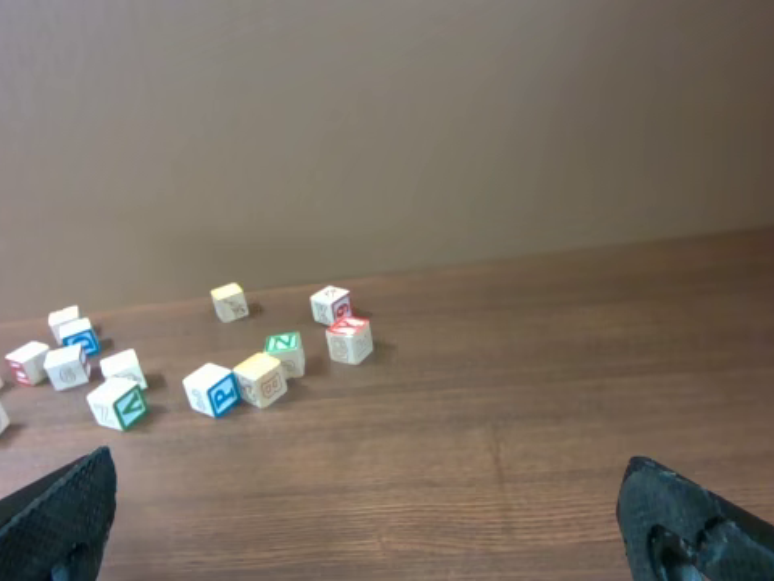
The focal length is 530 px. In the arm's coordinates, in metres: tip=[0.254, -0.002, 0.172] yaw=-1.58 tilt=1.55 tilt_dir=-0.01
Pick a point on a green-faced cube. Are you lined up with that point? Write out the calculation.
Green-faced cube: pixel (284, 347)
Going straight down, the gripper lands: below the picture
Gap right in the picture ≈ -0.095 m
Gap up in the picture ≈ 0.316 m
Picture right, in the arm's axes = (cos(yaw), sin(yaw)) = (cos(-1.58), sin(-1.58)) = (-0.009, -1.000)
Picture up, in the arm's axes = (-sin(yaw), cos(yaw)) = (1.000, -0.009)
Move = gap right · picture right + gap up · picture up = -0.095 · (-0.009, -1.000) + 0.316 · (1.000, -0.009) = (0.317, 0.092) m
Goal = tip + move = (0.254, -0.002) + (0.317, 0.092) = (0.571, 0.090) m
Length of the move = √(0.317² + 0.092²) = 0.330 m
Lined up (within 0.02 m)? 0.330 ≥ 0.02, so no
